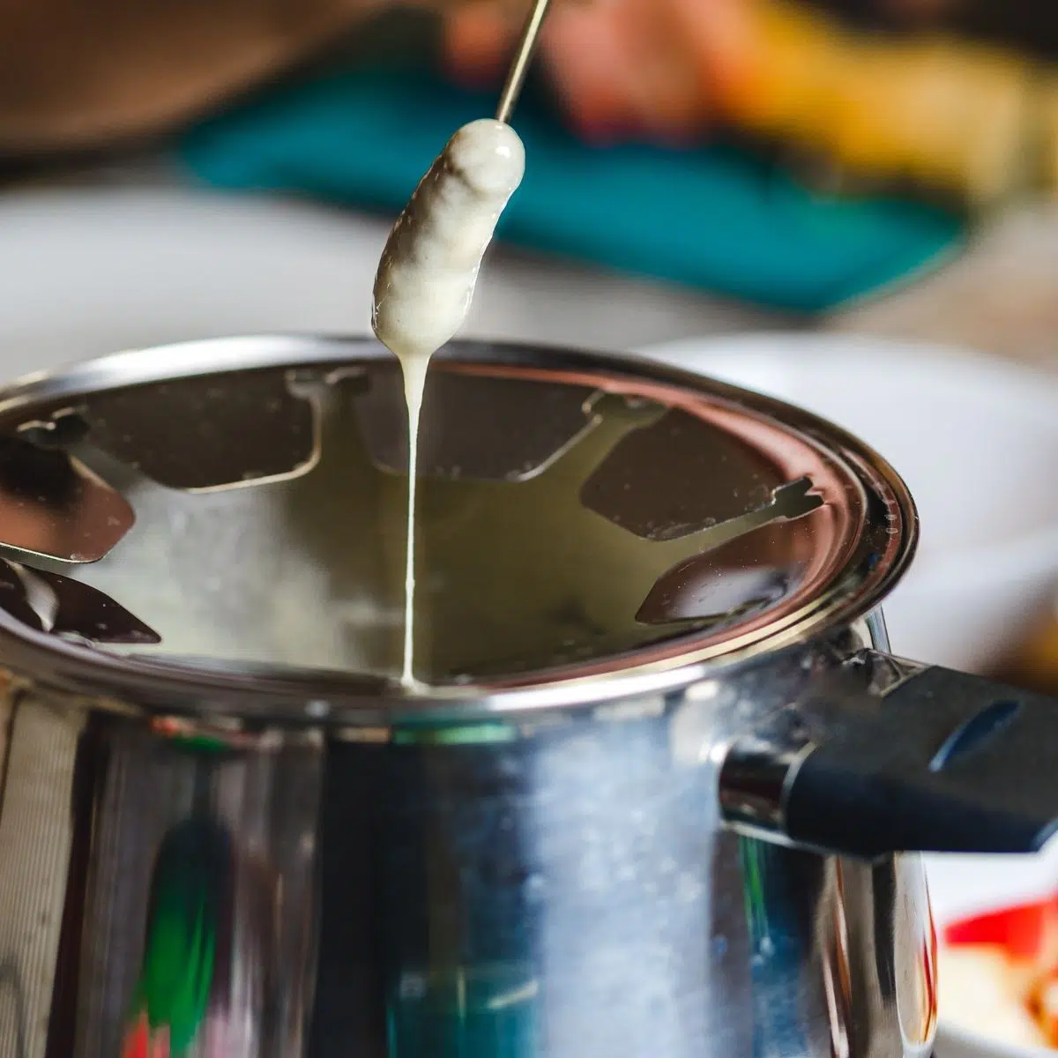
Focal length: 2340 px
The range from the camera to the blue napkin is 69.0 cm.
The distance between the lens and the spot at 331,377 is 40.5 cm.
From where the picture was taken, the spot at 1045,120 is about 69.2 cm away.
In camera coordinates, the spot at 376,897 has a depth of 34.4 cm.
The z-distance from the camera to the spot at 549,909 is 34.5 cm.
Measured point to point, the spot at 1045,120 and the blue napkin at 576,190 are 14.0 cm apart.
